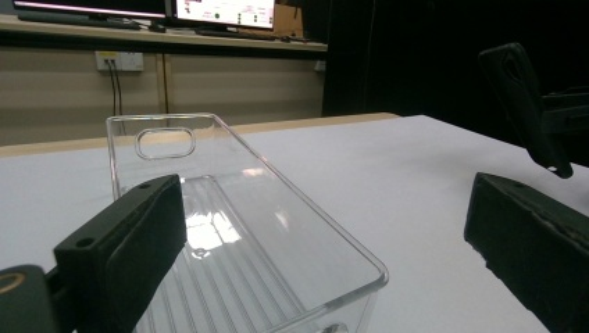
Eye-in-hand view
### Quick one: depth of the point at (246, 61)? (in meters)
about 1.63 m

### Looking from the camera, how much further away is the point at (278, 107) than the point at (482, 229)? (in meters)
about 1.80 m

### How far back from the lens is the point at (47, 65)? (in meters)
about 1.14 m

### Distance between the point at (338, 83) and the point at (246, 61) please
(in meters)
about 0.51 m

### What's the camera depth reading for the point at (353, 50)? (in meters)
about 1.52 m

### Does the point at (403, 231) appear deeper in the image than the point at (338, 83)? (yes/no)
no

